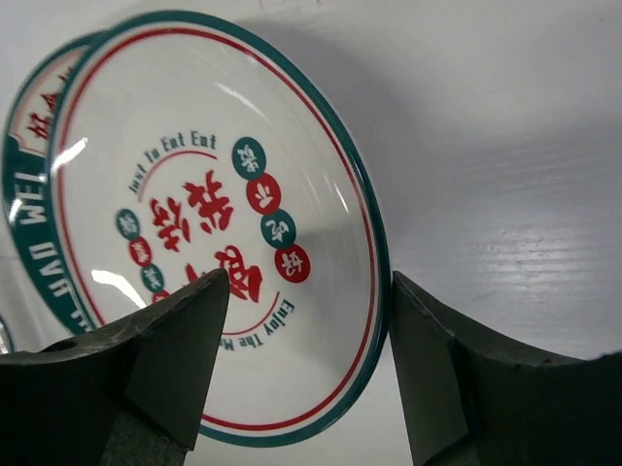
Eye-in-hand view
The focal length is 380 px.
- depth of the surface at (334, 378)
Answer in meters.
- 0.168 m
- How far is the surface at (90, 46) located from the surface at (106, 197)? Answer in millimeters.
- 78 mm
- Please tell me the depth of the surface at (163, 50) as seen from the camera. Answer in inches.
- 6.3 in
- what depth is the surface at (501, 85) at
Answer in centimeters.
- 16.0 cm
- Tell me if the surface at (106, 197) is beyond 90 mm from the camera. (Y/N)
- Y
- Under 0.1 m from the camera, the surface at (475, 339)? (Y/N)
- Y
